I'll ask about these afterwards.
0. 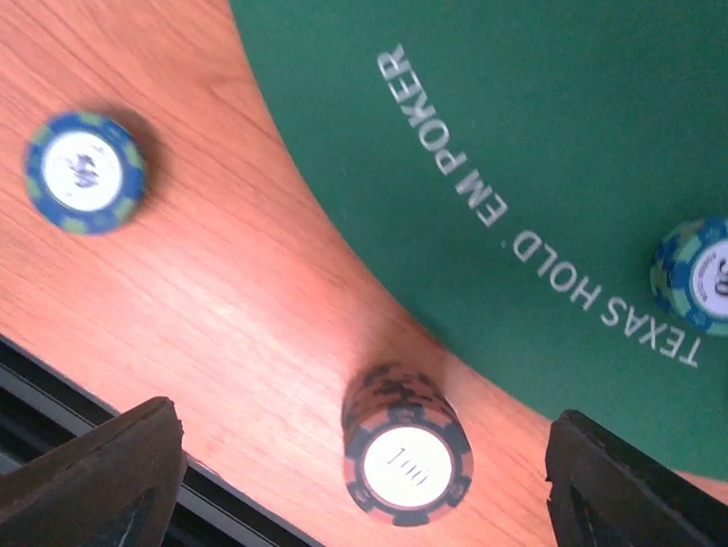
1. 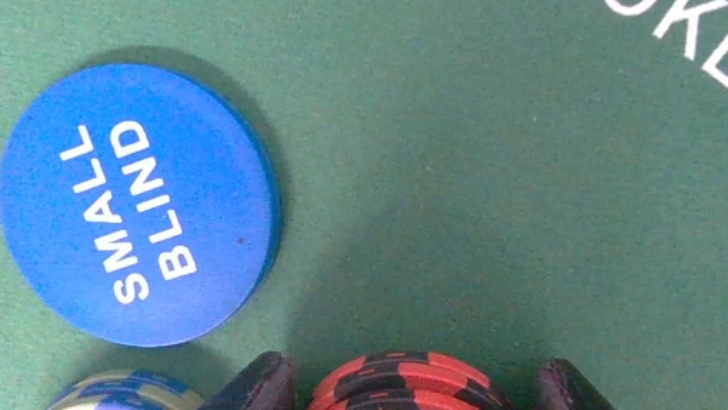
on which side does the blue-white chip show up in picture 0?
left
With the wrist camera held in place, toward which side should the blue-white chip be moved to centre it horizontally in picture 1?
right
